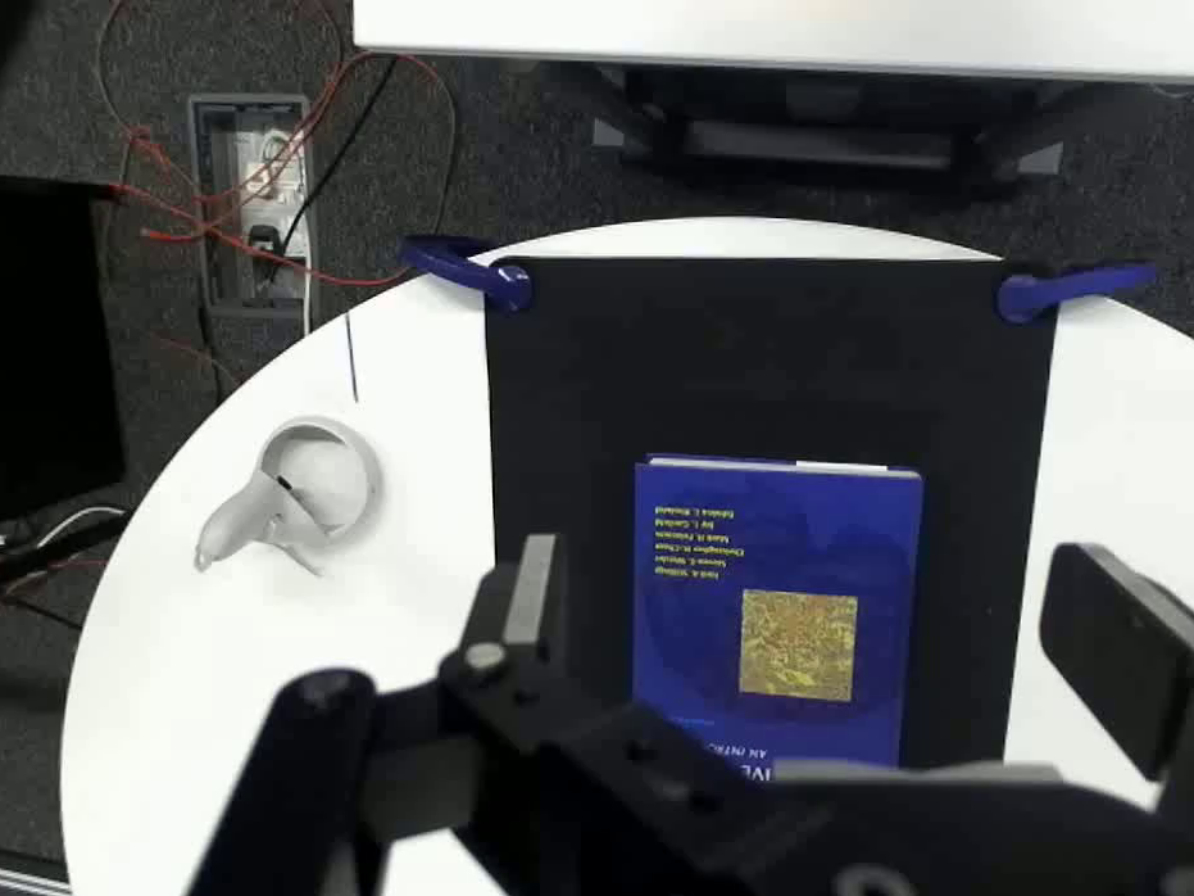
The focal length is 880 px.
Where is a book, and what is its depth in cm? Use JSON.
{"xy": [776, 541], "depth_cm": 56.9}
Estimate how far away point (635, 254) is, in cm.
58.3
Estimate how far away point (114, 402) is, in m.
1.519
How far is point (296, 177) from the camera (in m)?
1.398
